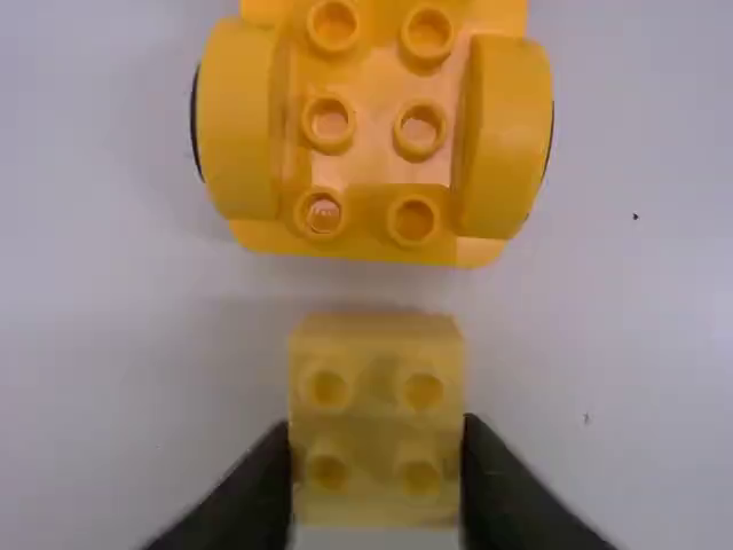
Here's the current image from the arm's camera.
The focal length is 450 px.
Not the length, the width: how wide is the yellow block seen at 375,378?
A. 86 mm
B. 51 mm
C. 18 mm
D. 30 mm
D
